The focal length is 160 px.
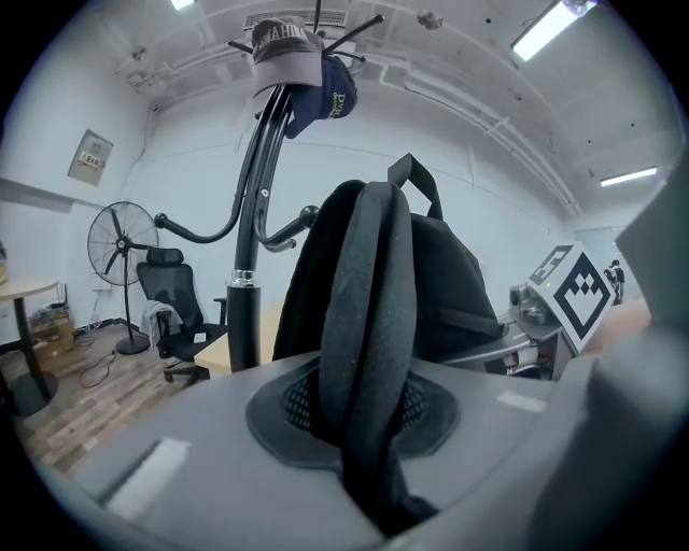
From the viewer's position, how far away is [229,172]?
116.1cm

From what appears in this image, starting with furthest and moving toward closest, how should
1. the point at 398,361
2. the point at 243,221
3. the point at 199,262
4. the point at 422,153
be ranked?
1. the point at 422,153
2. the point at 199,262
3. the point at 243,221
4. the point at 398,361

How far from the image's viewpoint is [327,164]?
127.4 centimetres

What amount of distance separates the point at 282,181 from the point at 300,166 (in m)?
0.211

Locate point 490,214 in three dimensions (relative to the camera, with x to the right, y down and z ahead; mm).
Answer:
(1729, -693, 1513)

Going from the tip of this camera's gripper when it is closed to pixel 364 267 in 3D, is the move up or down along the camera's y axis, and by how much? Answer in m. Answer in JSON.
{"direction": "up", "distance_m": 0.056}

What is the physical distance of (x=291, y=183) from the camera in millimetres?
1244

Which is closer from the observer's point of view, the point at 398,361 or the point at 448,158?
the point at 398,361

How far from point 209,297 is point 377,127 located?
7.497ft

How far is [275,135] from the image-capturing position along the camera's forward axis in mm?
196

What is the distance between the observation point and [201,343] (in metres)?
0.769

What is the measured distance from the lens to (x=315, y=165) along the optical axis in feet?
4.140

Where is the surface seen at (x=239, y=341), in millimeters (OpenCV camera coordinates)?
(-150, 98, 193)

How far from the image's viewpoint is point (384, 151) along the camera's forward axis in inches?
52.41

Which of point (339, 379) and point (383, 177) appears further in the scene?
point (383, 177)

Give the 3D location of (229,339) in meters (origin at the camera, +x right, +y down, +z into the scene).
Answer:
(-0.168, 0.098, 0.195)

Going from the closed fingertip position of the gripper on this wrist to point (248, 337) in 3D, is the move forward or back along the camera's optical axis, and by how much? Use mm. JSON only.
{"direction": "forward", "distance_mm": 89}

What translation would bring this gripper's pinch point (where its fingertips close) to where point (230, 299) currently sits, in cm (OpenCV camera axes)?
(-16.4, -1.6, 8.1)

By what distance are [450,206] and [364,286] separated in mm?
1853

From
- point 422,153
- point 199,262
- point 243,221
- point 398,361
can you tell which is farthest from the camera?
point 422,153

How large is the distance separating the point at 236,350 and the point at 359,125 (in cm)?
194.3

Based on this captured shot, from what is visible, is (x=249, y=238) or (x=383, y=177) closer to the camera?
(x=249, y=238)

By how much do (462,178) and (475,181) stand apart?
22.1cm

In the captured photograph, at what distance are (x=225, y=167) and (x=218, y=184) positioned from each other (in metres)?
0.183

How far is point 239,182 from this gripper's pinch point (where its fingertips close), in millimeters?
261

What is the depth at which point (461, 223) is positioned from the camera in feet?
4.784

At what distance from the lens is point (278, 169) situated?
4.012 feet
